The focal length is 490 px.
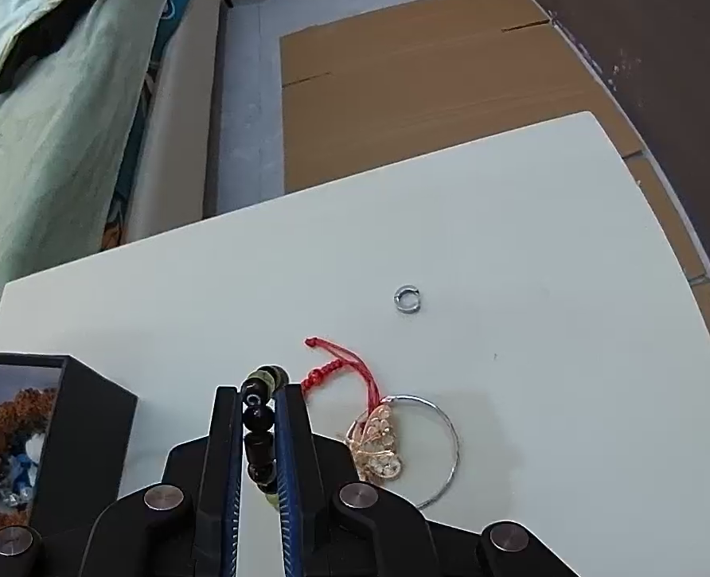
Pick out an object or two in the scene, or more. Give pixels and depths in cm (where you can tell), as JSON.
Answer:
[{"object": "gold charm", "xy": [376, 446], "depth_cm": 20.2}, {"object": "small silver ring", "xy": [406, 298]}, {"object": "red cord bracelet", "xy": [330, 367]}, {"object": "white table", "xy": [524, 248], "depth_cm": 22.9}, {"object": "dark bead bracelet", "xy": [257, 431]}, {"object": "open black box", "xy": [87, 407], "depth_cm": 20.1}]

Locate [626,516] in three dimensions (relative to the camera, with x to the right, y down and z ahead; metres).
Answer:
(0.113, 0.089, 0.159)

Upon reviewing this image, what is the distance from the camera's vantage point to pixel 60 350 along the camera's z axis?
10.66 inches

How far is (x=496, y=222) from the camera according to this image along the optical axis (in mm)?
241

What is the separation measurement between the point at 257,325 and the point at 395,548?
0.191 metres

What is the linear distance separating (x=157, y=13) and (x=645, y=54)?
865mm

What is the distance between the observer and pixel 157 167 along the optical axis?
0.646 metres

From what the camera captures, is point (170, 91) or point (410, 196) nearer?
point (410, 196)

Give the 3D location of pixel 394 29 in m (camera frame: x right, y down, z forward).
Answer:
(0.122, -0.628, 1.085)

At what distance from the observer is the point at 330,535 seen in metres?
0.074

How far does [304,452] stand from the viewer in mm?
92

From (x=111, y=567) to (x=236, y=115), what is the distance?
1.129m

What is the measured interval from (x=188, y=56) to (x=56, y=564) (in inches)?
38.74

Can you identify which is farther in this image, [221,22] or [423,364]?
[221,22]

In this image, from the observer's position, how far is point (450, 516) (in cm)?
18.1

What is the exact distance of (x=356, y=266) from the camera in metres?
0.250

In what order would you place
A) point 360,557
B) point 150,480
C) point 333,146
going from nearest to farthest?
point 360,557
point 150,480
point 333,146

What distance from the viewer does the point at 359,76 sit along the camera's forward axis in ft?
3.356
